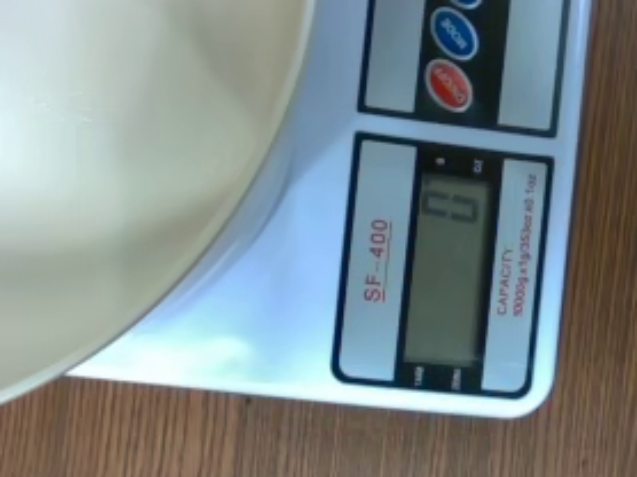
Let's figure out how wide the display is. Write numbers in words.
twenty millimetres

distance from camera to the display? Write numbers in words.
two hundred four millimetres

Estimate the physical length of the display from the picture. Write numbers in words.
fifty millimetres

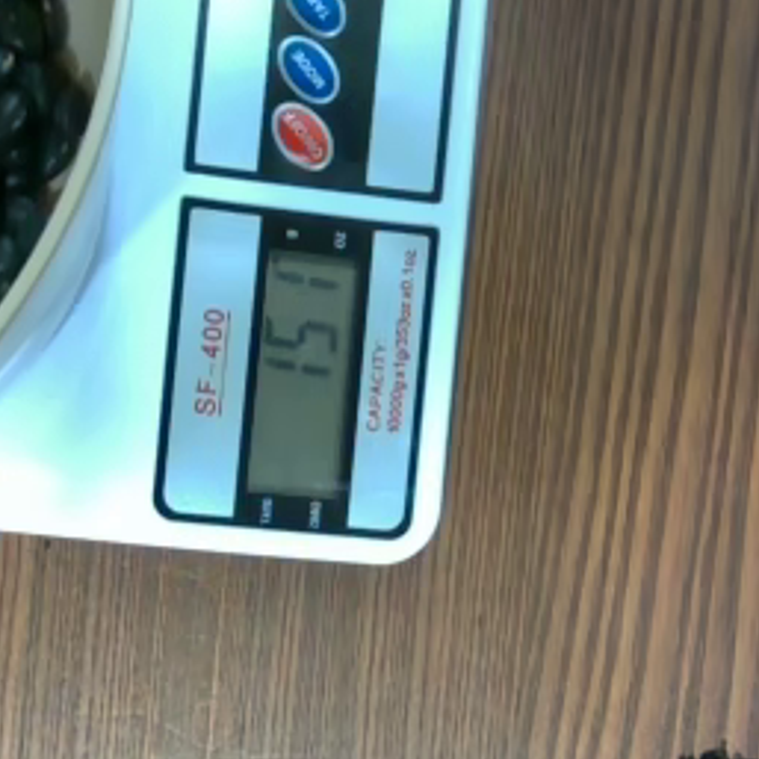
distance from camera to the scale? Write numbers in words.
two hundred three millimetres

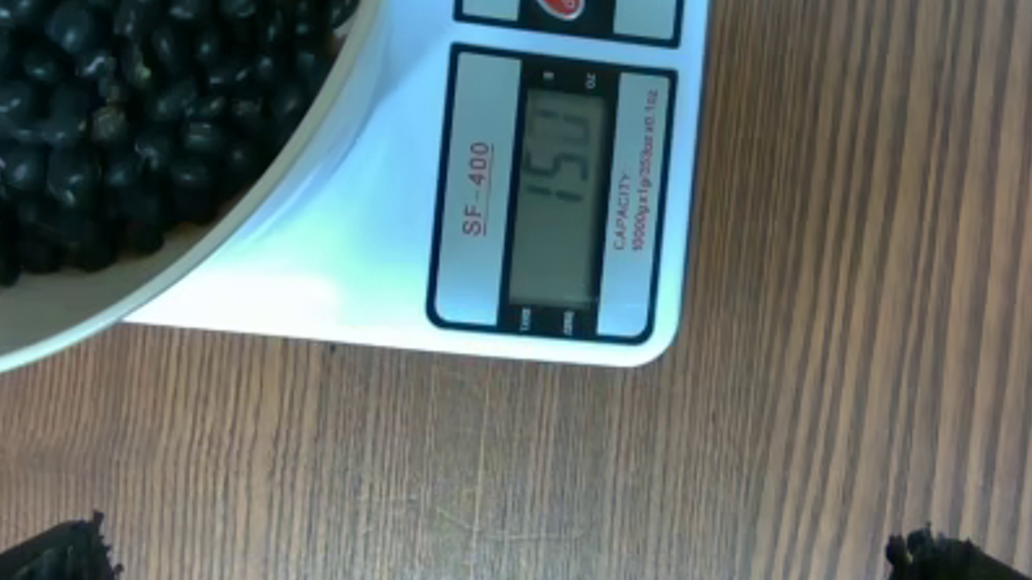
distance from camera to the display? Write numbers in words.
two hundred four millimetres

